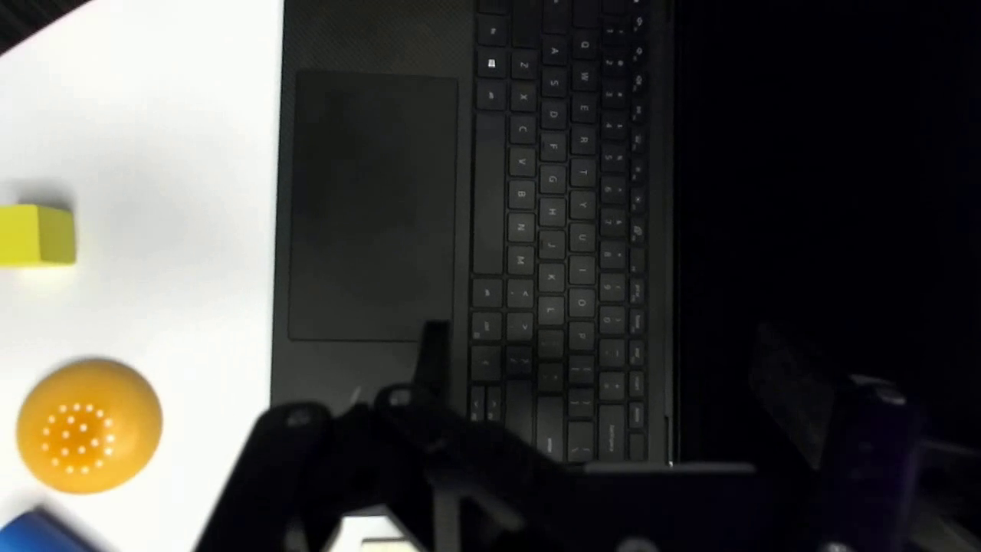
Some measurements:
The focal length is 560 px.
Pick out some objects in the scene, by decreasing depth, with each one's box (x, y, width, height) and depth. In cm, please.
- black laptop: [272, 0, 403, 465]; 31.7 cm
- orange dome object: [17, 360, 145, 134]; 28.8 cm
- yellow block: [0, 205, 76, 63]; 28.0 cm

